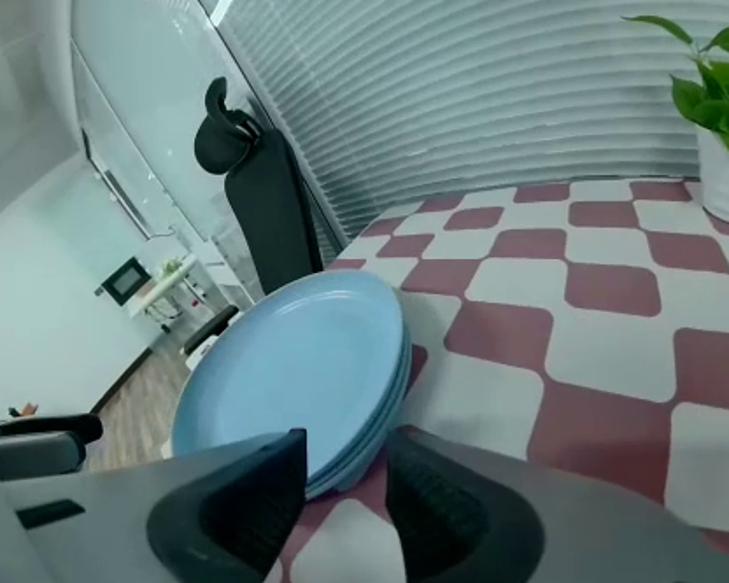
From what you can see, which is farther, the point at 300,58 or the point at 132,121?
the point at 132,121

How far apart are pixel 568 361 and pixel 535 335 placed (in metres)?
0.035

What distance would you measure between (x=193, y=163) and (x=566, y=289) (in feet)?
4.142

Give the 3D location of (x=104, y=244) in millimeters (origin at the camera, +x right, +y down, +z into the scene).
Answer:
(-3040, -591, 2269)

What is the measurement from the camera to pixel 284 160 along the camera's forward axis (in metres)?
0.436

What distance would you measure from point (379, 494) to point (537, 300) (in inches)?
8.16

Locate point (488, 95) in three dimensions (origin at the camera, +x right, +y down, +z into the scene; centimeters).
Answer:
(20.6, -31.9, 36.0)

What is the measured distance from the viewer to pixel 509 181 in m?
0.440

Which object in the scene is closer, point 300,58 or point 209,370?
point 209,370

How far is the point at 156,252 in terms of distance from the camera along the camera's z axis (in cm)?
152.8

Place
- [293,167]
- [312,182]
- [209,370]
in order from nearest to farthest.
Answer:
[209,370] → [293,167] → [312,182]

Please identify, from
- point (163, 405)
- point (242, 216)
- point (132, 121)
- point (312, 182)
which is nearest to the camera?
point (312, 182)

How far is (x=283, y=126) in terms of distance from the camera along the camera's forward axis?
606 mm

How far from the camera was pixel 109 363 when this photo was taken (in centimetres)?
231.0

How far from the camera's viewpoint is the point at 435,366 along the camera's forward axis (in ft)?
0.714

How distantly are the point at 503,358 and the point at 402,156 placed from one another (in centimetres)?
46.7

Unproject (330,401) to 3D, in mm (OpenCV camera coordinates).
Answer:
(-27, 90, 203)

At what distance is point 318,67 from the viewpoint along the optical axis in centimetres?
45.8

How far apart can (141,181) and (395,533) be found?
2.167 metres

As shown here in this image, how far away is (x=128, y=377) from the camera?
2.470m

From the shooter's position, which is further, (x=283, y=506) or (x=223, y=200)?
(x=223, y=200)

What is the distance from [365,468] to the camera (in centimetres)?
16.5

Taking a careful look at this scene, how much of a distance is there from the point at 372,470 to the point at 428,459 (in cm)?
11.6
